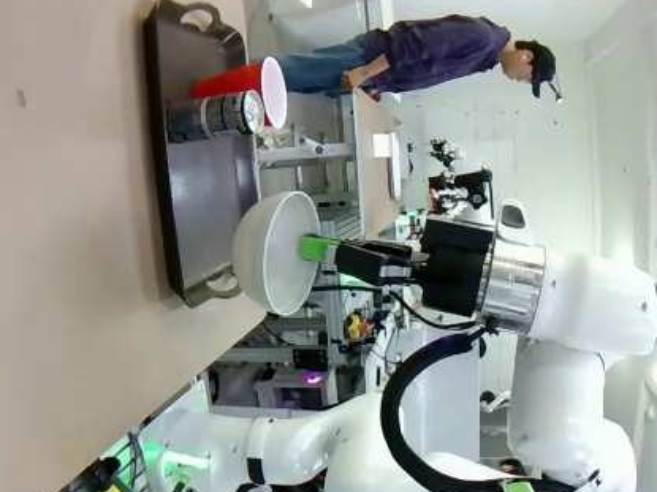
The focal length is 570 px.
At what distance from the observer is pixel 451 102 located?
166.97 inches

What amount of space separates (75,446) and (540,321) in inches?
17.75

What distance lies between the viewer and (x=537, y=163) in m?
4.218

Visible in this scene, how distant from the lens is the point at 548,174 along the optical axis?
4.214 m

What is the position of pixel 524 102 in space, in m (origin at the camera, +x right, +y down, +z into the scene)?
(1.508, -1.127, 4.176)

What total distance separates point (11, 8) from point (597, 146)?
446.9 centimetres

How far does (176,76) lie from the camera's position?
707 mm

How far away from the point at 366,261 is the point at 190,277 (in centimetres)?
31.5

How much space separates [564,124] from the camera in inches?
163.29

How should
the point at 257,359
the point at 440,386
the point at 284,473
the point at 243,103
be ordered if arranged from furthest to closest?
the point at 257,359 > the point at 440,386 > the point at 284,473 > the point at 243,103

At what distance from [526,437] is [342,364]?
1793 mm

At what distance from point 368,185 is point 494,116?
8.539ft

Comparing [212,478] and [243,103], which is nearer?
[243,103]

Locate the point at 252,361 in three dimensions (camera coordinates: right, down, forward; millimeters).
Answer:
(-375, 568, 2778)

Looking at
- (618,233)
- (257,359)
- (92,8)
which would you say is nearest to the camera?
(92,8)

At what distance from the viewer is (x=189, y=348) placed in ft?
2.383

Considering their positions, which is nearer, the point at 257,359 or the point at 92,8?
the point at 92,8

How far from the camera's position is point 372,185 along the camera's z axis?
2.074m

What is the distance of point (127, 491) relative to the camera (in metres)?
0.715

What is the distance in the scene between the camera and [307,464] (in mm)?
827

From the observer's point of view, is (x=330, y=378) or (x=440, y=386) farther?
(x=330, y=378)

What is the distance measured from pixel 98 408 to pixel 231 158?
1.538 ft

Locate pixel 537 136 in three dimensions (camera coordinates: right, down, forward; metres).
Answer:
(1.606, -0.860, 4.192)
